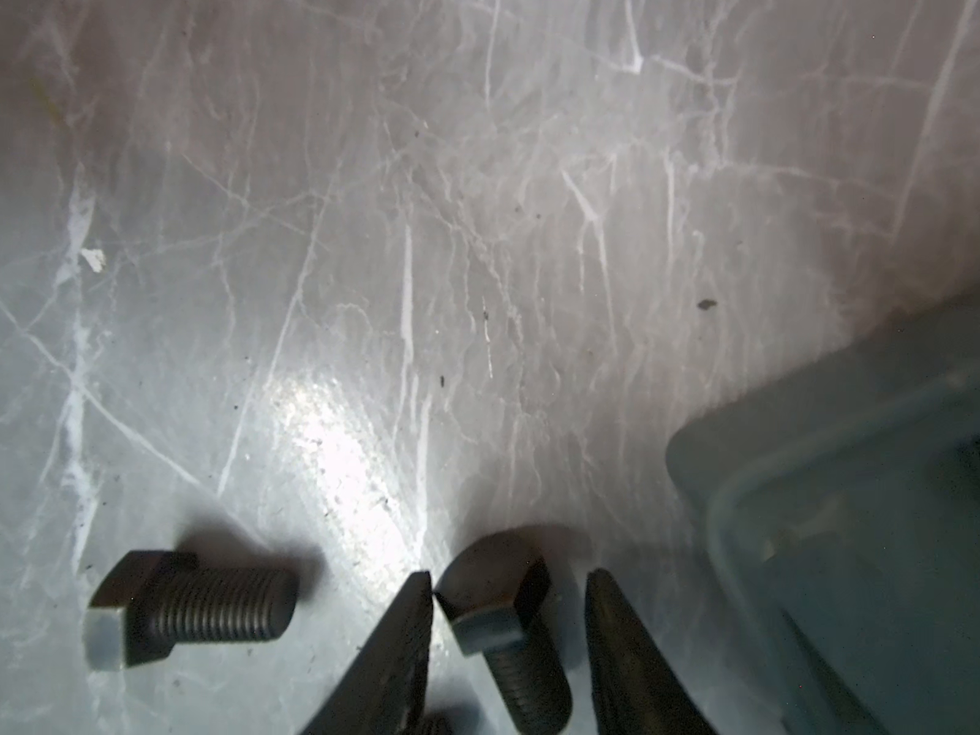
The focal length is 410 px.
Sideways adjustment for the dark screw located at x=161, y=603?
left: 3.3 inches

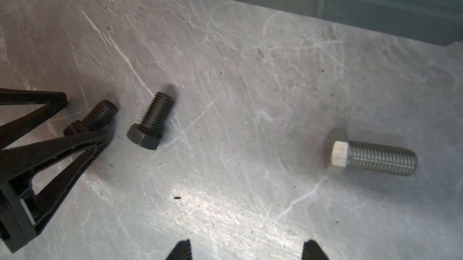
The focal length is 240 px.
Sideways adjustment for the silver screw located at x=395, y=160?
right: 3.5 inches

